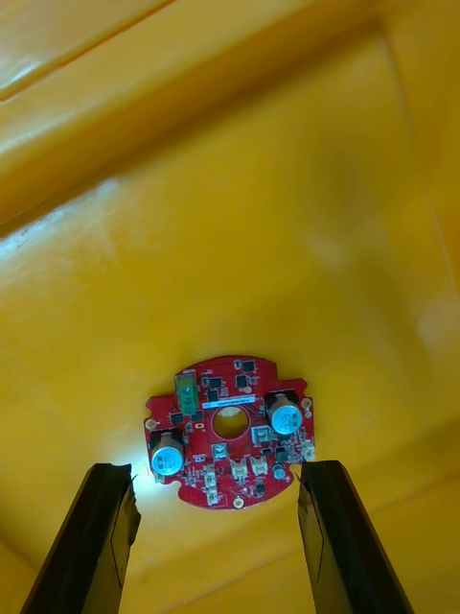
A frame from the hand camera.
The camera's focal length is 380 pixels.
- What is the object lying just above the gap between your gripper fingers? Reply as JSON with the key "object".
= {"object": "red circuit board"}
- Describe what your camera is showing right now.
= A red circuit board with a round hole in its middle and various electronic components lies on a shiny yellow surface, with two dark gripper fingers reaching in from the bottom.
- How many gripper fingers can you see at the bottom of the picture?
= Two gripper fingers
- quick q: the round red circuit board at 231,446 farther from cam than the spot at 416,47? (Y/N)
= Y.
